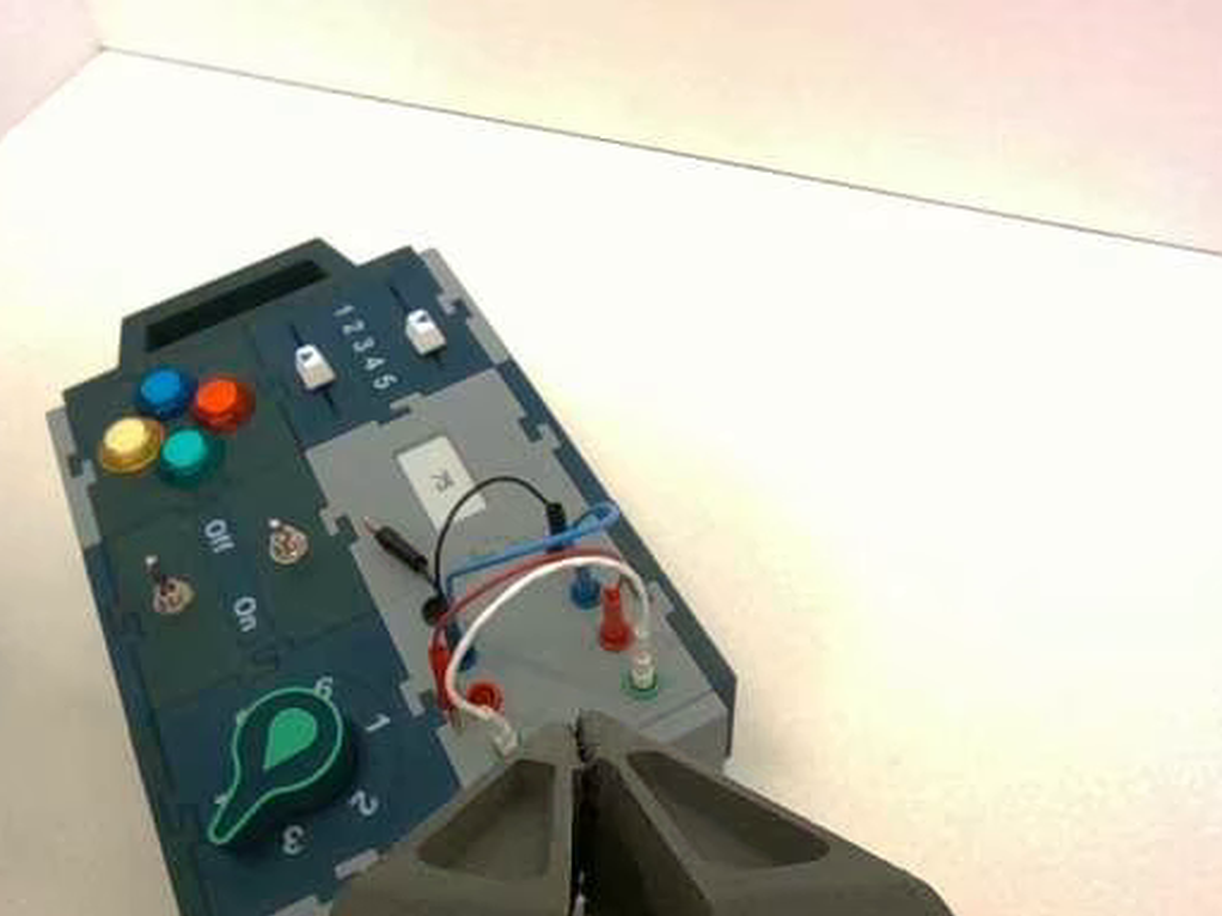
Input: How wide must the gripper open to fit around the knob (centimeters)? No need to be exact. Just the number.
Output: 5
